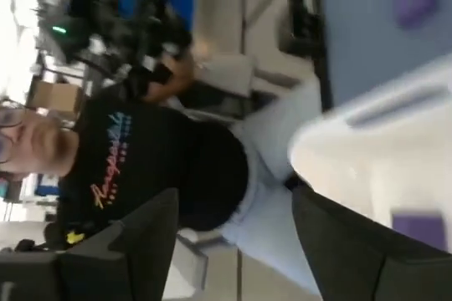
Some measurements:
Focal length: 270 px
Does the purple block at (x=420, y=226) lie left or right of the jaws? Right
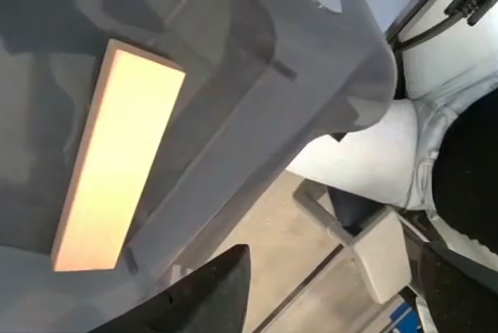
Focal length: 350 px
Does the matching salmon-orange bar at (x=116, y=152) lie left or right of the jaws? Left
